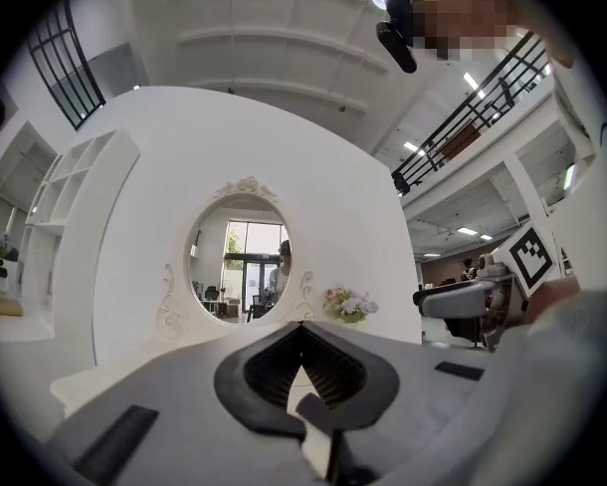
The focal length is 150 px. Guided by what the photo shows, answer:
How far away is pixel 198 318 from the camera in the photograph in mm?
465

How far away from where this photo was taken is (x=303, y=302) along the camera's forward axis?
0.59 metres

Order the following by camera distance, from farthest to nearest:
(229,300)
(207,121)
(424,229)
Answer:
(424,229), (207,121), (229,300)

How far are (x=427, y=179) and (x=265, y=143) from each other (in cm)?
313.1

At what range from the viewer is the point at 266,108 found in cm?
101.6

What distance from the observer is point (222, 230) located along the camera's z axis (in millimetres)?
648

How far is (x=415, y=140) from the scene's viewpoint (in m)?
3.81

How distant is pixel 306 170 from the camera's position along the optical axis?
0.83 m

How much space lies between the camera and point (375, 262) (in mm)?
766

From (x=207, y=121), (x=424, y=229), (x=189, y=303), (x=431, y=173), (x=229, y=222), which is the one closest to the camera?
(x=189, y=303)

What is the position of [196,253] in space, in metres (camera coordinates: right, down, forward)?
(-0.473, 0.046, 0.577)

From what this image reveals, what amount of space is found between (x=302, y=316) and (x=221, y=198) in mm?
636

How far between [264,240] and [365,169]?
35.59 inches

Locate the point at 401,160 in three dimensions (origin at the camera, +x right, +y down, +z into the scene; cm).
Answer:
(374.1, -313.2, 473.1)

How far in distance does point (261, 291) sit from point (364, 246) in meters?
0.57

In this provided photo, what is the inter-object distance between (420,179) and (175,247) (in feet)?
14.11

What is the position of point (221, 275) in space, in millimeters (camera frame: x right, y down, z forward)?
(-355, 140, 591)

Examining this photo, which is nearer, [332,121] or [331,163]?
[331,163]

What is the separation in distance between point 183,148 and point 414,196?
3709mm

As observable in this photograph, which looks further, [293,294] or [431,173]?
[431,173]

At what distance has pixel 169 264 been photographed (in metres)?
0.49

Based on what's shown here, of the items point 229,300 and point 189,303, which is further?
point 229,300

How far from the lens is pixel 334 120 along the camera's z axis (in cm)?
387.3
